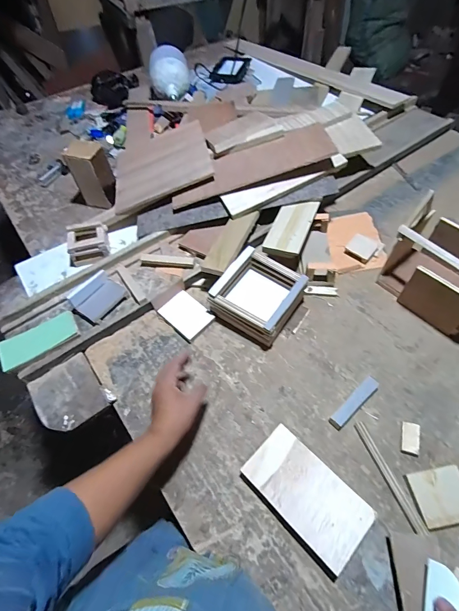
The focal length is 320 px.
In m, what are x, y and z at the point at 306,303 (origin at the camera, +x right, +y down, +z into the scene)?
(0.158, -0.004, 0.663)

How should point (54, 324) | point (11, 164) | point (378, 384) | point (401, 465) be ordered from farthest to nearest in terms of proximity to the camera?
point (11, 164) → point (54, 324) → point (378, 384) → point (401, 465)

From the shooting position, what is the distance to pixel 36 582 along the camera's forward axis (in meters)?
0.282

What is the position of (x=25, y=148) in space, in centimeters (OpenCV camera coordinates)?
(-65.1, -50.3, 103.1)

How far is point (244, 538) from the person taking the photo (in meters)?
0.459

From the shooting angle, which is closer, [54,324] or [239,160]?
[54,324]

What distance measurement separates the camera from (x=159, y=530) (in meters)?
0.498

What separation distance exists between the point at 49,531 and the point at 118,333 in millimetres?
369

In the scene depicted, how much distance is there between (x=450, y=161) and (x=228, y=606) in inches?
43.93

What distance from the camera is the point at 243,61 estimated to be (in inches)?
46.88

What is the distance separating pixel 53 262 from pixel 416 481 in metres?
0.817

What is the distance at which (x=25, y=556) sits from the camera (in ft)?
0.970

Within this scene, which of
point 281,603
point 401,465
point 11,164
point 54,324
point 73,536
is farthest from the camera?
point 11,164

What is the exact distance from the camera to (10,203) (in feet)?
2.837

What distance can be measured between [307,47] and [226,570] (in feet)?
9.327

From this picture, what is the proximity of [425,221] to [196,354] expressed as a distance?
0.514m

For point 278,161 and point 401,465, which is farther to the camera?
point 278,161

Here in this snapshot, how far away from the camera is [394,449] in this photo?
20.17 inches

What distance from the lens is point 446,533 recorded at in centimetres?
44.8

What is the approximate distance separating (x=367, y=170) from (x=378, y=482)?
743 millimetres

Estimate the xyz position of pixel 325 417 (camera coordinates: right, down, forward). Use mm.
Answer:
(161, 188, 541)

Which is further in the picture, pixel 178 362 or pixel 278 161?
pixel 278 161

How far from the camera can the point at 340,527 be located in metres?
0.437
